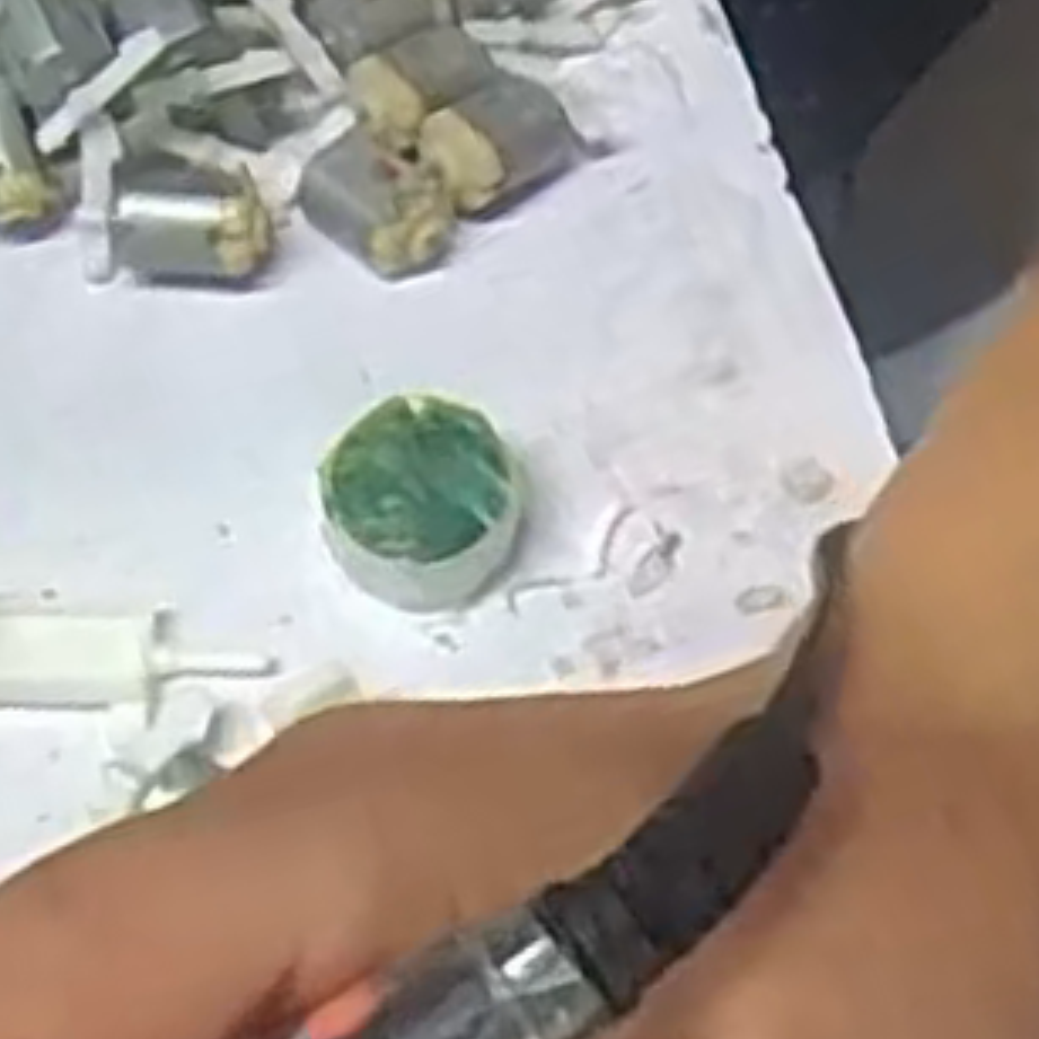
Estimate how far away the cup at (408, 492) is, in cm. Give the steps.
Opposite edges: (421, 394), (421, 614)
Actual span ≈ 3.7 cm
Span in pixels = 614 − 394 = 220 px
Focal length ≈ 2040 px
Distance = focal length × actual span / span in pixels = 2040 × 3.7 / 220 = 34.3 cm
